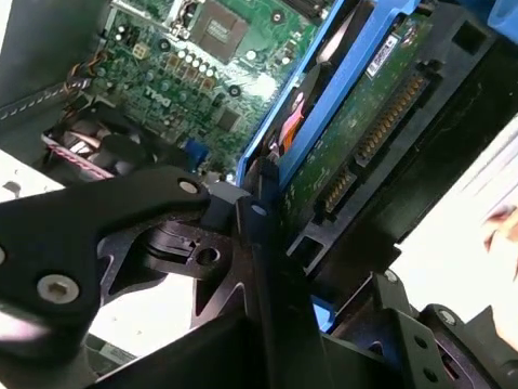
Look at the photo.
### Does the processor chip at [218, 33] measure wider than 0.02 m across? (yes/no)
yes

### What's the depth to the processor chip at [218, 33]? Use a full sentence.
The range from the camera to the processor chip at [218, 33] is 0.376 m.

